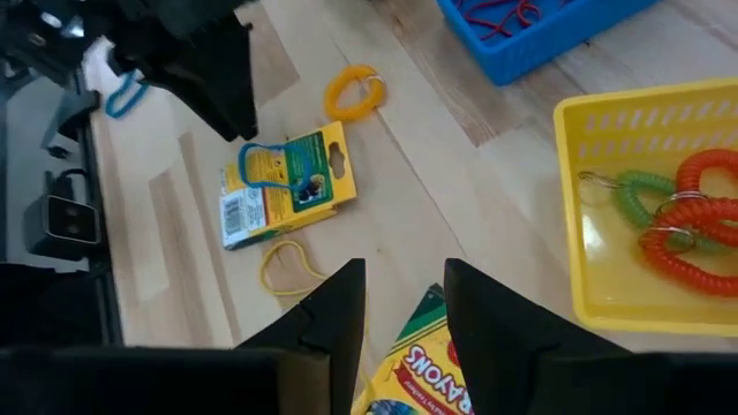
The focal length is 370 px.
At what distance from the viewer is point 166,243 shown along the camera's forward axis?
12.74 inches

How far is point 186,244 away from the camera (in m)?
0.317

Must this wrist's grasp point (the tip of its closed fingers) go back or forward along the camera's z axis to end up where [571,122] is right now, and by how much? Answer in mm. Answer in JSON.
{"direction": "forward", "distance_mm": 89}

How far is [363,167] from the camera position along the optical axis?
284 millimetres

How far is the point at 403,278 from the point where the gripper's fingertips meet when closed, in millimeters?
142

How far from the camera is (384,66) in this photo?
0.307 meters

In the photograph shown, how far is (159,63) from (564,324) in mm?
282

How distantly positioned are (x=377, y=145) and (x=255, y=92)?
0.459 feet

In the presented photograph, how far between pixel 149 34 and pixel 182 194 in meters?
0.146

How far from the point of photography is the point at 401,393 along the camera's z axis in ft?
0.699

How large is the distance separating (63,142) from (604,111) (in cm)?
52.2

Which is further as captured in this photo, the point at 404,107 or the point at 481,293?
the point at 404,107

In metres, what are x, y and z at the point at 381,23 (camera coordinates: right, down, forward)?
(0.010, -0.161, 0.323)

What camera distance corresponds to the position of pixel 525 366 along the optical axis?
61 millimetres

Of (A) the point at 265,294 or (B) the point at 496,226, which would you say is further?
(A) the point at 265,294

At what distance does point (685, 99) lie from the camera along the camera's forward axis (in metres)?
0.178

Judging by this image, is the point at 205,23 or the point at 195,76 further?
the point at 195,76

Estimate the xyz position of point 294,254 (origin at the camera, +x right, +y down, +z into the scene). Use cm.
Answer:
(-5.6, 3.4, 28.0)

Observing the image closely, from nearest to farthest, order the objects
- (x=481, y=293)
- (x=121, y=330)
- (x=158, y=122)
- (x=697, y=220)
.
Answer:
(x=481, y=293)
(x=697, y=220)
(x=121, y=330)
(x=158, y=122)

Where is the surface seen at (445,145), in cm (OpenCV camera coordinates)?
(5.5, -4.5, 26.8)

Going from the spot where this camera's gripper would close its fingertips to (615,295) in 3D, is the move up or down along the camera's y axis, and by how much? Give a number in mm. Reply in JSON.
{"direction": "down", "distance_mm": 29}

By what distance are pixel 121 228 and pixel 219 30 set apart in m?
0.222

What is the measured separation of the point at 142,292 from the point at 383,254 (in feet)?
0.704

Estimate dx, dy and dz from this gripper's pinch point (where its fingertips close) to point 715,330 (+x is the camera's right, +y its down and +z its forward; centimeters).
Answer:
(12.3, 2.8, 3.3)

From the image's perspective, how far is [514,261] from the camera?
229 millimetres

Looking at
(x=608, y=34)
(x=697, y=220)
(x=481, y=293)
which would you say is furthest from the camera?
(x=608, y=34)

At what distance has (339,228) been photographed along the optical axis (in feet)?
0.901
